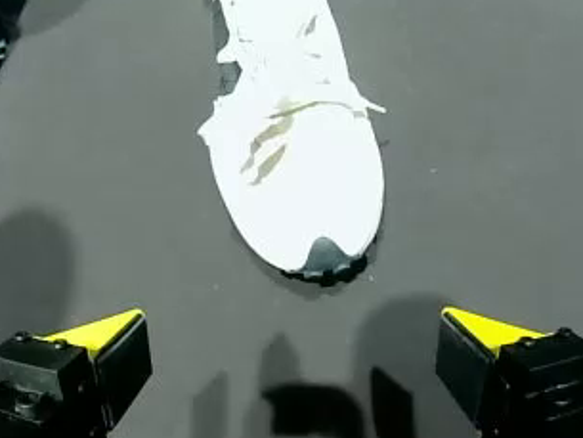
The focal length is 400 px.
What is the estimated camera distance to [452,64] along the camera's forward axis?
306 mm

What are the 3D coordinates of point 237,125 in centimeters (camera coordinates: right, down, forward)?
(-3.0, -5.2, 21.9)

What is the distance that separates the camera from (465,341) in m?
0.094

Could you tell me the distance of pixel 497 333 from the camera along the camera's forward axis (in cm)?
9.0

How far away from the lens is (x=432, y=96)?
29.5 centimetres

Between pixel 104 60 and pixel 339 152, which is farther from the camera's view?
pixel 104 60

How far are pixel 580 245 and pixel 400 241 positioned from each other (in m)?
0.133

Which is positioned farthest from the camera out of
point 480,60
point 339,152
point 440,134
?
point 480,60

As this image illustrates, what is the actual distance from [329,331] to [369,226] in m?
0.073

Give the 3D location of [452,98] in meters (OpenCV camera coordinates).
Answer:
(0.127, -0.093, 0.291)

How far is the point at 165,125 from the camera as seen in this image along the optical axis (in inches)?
12.45

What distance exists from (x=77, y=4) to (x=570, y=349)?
577 mm

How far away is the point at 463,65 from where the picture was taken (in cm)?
30.3

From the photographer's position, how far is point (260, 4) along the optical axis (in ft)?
0.746

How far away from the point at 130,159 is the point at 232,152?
128 mm

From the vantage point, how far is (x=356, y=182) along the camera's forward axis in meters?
0.206

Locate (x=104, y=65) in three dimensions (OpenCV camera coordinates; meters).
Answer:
(-0.192, -0.151, 0.359)

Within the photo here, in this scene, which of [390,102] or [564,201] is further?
[390,102]

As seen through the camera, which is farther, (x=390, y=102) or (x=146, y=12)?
(x=146, y=12)

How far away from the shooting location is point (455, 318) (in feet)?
0.343

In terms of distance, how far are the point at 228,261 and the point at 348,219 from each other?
0.316ft

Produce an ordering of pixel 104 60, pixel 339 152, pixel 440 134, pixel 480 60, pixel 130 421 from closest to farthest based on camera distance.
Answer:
pixel 339 152 < pixel 130 421 < pixel 440 134 < pixel 480 60 < pixel 104 60

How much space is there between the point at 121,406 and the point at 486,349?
91 millimetres
